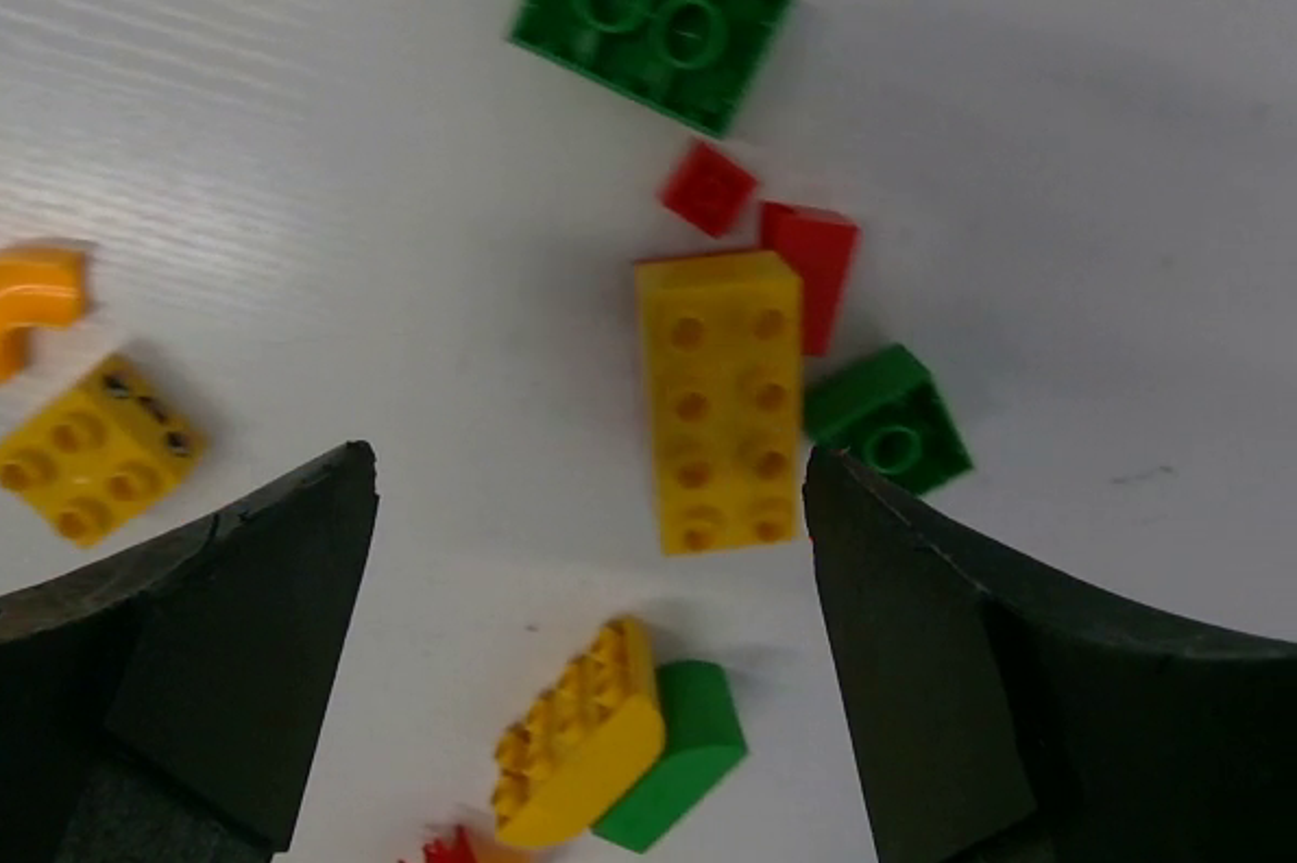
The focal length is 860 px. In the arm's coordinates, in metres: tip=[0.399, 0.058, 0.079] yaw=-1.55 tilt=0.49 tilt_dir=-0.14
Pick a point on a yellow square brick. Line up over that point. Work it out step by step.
Yellow square brick: at (94, 450)
Spot straight below the gripper: (574, 331)
Gap right in the image ≈ -0.109 m
Gap up in the image ≈ -0.018 m
Image right, in the arm's axes = (cos(yaw), sin(yaw)) = (cos(-1.55), sin(-1.55)) = (0.021, -1.000)
Image up, in the arm's axes = (-sin(yaw), cos(yaw)) = (1.000, 0.021)
Move = gap right × image right + gap up × image up = -0.109 × (0.021, -1.000) + (-0.018) × (1.000, 0.021) = (-0.020, 0.109) m
Target = tip + move = (0.399, 0.058) + (-0.020, 0.109) = (0.379, 0.167) m
Distance to move = √((-0.020)² + 0.109²) = 0.111 m
Lined up before the move (within 0.02 m)? 0.111 ≥ 0.02, so no
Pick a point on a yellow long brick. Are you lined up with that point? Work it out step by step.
Yellow long brick: at (718, 397)
Spot straight below the gripper: (574, 331)
Gap right in the image ≈ 0.028 m
Gap up in the image ≈ -0.001 m
Image right, in the arm's axes = (cos(yaw), sin(yaw)) = (cos(-1.55), sin(-1.55)) = (0.021, -1.000)
Image up, in the arm's axes = (-sin(yaw), cos(yaw)) = (1.000, 0.021)
Move = gap right × image right + gap up × image up = 0.028 × (0.021, -1.000) + (-0.001) × (1.000, 0.021) = (0.000, -0.028) m
Target = tip + move = (0.399, 0.058) + (0.000, -0.028) = (0.399, 0.030) m
Distance to move = √(0.000² + (-0.028)²) = 0.028 m
Lined up (within 0.02 m)? 0.028 ≥ 0.02, so no
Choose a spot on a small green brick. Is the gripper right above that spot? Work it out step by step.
Small green brick: at (886, 421)
Spot straight below the gripper: (574, 331)
Gap right in the image ≈ 0.074 m
Gap up in the image ≈ -0.018 m
Image right, in the arm's axes = (cos(yaw), sin(yaw)) = (cos(-1.55), sin(-1.55)) = (0.021, -1.000)
Image up, in the arm's axes = (-sin(yaw), cos(yaw)) = (1.000, 0.021)
Move = gap right × image right + gap up × image up = 0.074 × (0.021, -1.000) + (-0.018) × (1.000, 0.021) = (-0.016, -0.074) m
Target = tip + move = (0.399, 0.058) + (-0.016, -0.074) = (0.383, -0.016) m
Distance to move = √((-0.016)² + (-0.074)²) = 0.076 m
Lined up (within 0.02 m)? 0.076 ≥ 0.02, so no
